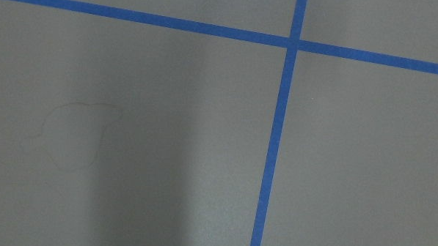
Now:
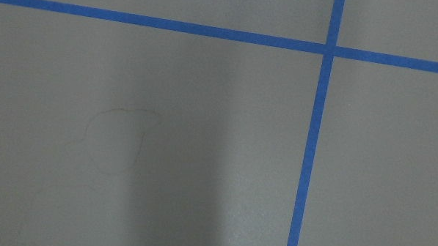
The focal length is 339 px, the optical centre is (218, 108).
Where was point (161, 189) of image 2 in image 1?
[123, 186]
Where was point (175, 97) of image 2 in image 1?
[137, 90]
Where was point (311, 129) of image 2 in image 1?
[275, 123]
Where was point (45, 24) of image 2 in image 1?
out of view
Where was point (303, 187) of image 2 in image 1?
[267, 181]
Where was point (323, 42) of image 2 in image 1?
[287, 35]
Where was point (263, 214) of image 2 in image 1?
[227, 209]
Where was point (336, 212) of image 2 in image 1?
[299, 206]
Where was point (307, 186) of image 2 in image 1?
[271, 180]
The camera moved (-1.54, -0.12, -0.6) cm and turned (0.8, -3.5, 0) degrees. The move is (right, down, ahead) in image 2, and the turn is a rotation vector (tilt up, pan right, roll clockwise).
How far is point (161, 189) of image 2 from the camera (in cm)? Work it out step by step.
Same point in image 1: (123, 186)
Lens distortion: small
With the camera's turn undone = (123, 186) rotated by (-0.8, 3.5, 0) degrees = (145, 190)
Parallax in x = 145 - 161 = -16 px
Pixels from centre = 145 - 218 = -73 px
Depth = (focal length * move right - pixels from centre * move ahead) / parallax = (339 * (-1.54) - (-73) * (-0.6)) / (-16) = (-522.06 - 43.8) / (-16) = -565.86 / (-16) = 35.4 cm
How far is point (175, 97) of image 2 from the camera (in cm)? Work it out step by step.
Same point in image 1: (137, 90)
Lens distortion: small
With the camera's turn undone = (137, 90) rotated by (-0.8, 3.5, 0) degrees = (159, 95)
Parallax in x = 159 - 175 = -16 px
Pixels from centre = 159 - 218 = -59 px
Depth = (focal length * move right - pixels from centre * move ahead) / parallax = (339 * (-1.54) - (-59) * (-0.6)) / (-16) = (-522.06 - 35.4) / (-16) = -557.46 / (-16) = 34.8 cm
